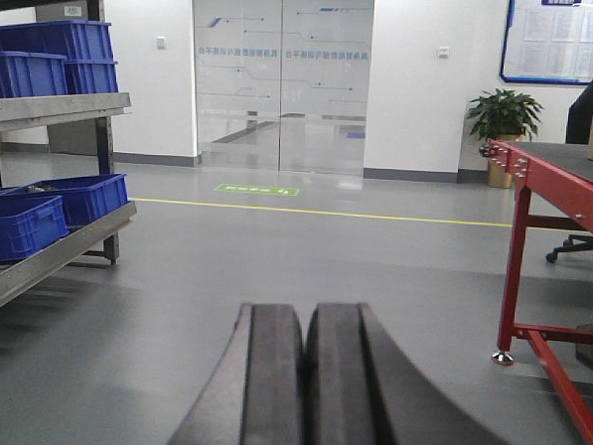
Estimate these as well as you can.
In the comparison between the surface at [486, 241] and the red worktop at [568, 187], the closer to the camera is the red worktop at [568, 187].
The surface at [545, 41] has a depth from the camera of 15.0 feet.
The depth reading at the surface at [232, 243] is 9.6 feet.
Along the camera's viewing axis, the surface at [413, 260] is 9.0 feet out.
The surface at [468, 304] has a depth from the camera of 7.4 feet.
